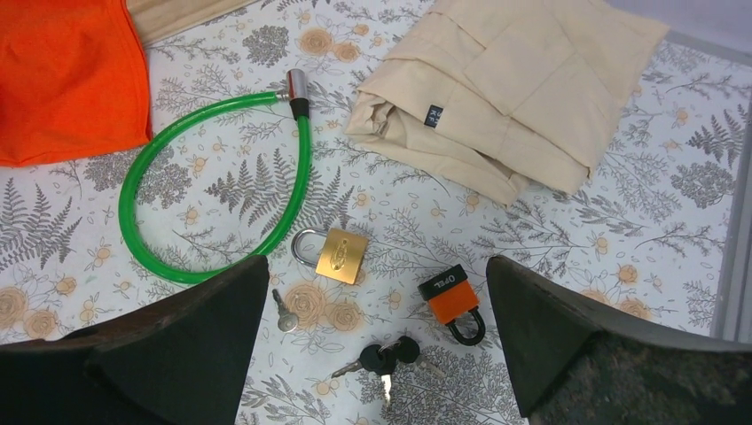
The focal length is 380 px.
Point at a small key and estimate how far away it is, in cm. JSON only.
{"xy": [288, 318], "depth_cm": 36.8}
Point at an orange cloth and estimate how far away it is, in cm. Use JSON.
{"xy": [74, 75], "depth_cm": 42.5}
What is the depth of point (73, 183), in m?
0.409
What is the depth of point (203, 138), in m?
0.427
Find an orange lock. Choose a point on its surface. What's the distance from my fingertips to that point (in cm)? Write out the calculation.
Where the fingertips would meet: pixel (377, 264), depth ≈ 14.9 cm
Orange lock: pixel (447, 292), depth ≈ 35.5 cm
Forward = object depth - fingertip depth = 35.5 - 14.9 = 20.6 cm
Right of the fingertips ≈ 6.4 cm
Down from the fingertips ≈ 5.2 cm
Total distance = √(forward² + right² + down²) = √(20.6² + 6.4² + 5.2²) = 22.2 cm
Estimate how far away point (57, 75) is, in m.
0.417
